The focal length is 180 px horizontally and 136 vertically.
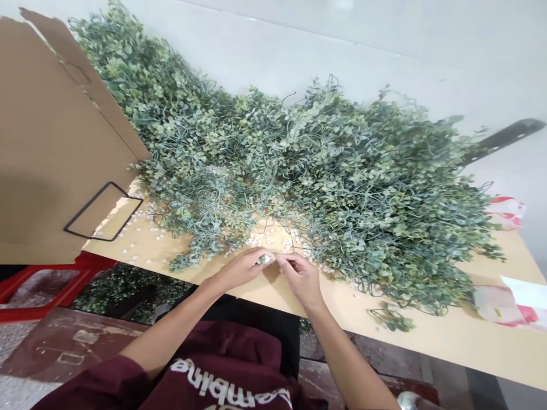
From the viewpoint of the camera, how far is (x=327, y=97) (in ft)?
1.395

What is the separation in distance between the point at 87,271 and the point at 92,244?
2.554 feet

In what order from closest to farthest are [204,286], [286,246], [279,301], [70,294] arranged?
[204,286]
[279,301]
[286,246]
[70,294]

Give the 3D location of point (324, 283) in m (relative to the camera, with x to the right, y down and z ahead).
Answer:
(0.113, 0.239, 0.429)

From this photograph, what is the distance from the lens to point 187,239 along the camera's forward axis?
40.4cm

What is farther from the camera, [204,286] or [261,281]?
[261,281]

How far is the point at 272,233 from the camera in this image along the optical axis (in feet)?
1.507

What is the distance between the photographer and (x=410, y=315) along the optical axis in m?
0.425

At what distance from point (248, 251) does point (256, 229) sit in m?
0.106

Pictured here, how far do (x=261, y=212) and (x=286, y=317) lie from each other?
0.388 meters

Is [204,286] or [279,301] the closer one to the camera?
[204,286]

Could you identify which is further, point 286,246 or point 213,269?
point 286,246

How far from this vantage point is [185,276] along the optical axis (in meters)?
0.359

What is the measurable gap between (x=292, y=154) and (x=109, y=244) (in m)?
0.521

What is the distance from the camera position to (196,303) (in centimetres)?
30.0

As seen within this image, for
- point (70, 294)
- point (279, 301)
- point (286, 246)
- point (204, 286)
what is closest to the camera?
point (204, 286)

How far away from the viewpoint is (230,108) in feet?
1.591

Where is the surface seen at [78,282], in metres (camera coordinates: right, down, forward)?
(-0.929, 0.490, 0.747)

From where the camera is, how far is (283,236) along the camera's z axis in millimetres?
462

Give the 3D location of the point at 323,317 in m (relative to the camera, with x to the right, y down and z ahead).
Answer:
(0.088, 0.269, 0.339)

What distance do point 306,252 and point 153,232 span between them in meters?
0.372

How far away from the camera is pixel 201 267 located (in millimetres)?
372

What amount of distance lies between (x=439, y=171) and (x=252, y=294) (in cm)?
51.9
